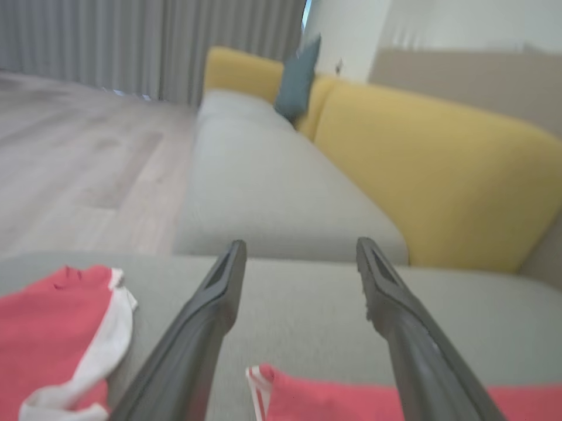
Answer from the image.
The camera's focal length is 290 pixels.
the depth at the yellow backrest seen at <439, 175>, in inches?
27.6 inches

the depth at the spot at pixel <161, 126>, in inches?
93.8 inches

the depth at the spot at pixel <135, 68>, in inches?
124.2 inches

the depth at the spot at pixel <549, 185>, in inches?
24.0 inches

